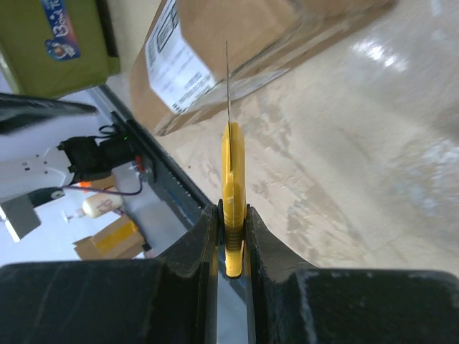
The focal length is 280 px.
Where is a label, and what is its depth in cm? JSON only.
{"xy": [181, 78], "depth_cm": 19.1}
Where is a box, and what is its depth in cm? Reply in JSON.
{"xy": [271, 35], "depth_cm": 12.6}
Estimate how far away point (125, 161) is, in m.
0.609
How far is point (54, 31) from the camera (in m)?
0.399
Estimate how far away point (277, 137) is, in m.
0.264
